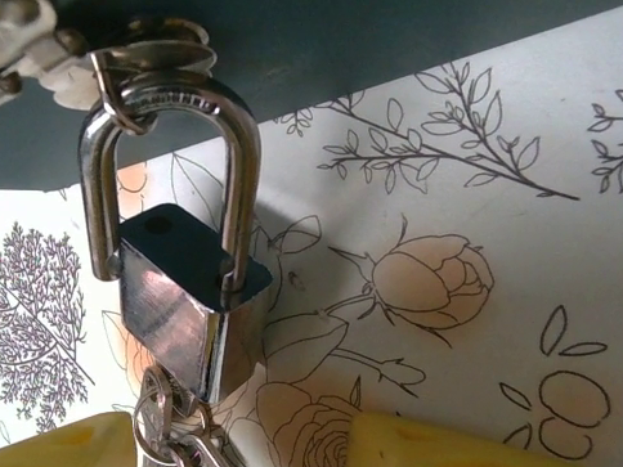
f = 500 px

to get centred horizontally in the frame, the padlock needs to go right.
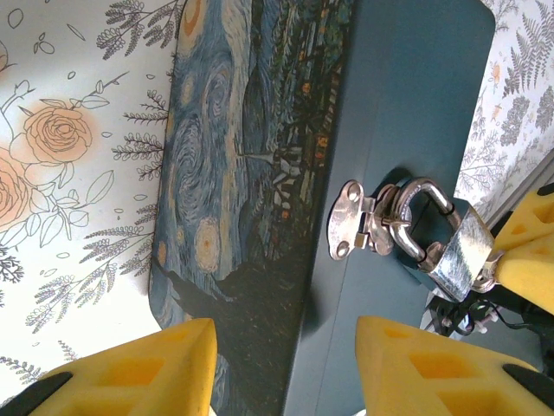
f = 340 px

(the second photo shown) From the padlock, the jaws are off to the left as seen in the photo.
